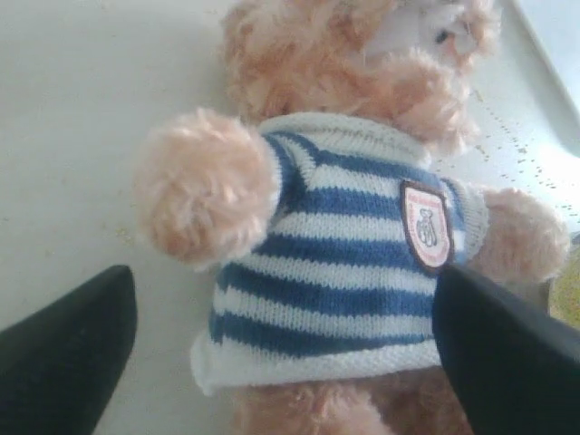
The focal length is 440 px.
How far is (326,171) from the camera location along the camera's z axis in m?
0.164

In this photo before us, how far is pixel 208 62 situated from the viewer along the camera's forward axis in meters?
0.256

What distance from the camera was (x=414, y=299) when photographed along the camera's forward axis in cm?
16.6

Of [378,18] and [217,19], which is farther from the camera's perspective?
[217,19]

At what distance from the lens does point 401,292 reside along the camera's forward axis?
0.535ft

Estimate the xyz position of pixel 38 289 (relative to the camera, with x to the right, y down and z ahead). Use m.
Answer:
(-0.103, 0.038, 0.186)

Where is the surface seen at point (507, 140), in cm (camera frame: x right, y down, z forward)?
(17.5, -4.6, 35.9)

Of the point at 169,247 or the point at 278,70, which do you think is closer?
the point at 169,247

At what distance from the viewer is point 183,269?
21.5cm

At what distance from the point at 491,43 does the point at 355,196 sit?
105 millimetres

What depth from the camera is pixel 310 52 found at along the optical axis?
0.189 metres

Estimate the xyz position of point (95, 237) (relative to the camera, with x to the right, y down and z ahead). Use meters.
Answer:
(-0.087, 0.018, 0.202)

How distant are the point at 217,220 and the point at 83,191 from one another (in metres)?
0.114

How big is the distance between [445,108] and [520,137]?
9.42 inches

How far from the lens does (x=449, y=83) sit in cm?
16.9

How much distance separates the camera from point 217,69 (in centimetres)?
25.7

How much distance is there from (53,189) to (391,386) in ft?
0.536

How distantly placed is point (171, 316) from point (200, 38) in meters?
0.155

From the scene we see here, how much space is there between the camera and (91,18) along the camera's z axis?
23.2 cm

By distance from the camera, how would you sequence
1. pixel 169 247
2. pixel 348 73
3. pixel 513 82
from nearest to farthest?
pixel 169 247, pixel 348 73, pixel 513 82

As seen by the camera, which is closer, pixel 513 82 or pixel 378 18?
pixel 378 18

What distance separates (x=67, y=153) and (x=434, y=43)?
175mm

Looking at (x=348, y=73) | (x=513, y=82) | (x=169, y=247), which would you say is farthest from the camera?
(x=513, y=82)
